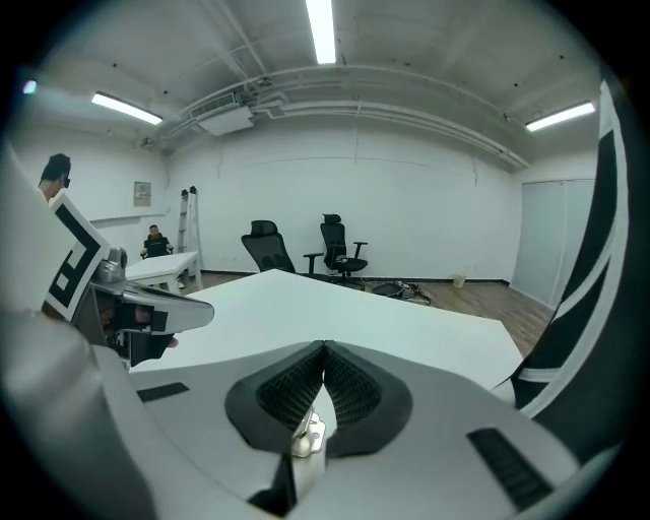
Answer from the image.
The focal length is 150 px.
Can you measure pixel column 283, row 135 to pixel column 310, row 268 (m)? Close to 2.34 m.
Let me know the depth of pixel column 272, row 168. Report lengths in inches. Close to 88 in.
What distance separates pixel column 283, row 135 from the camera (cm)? Roughly 209 cm from the viewpoint.
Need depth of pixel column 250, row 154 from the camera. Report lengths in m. 2.18 m from the camera.
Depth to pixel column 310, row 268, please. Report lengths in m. Maybe 1.67 m.
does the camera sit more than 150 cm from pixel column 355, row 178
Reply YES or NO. YES
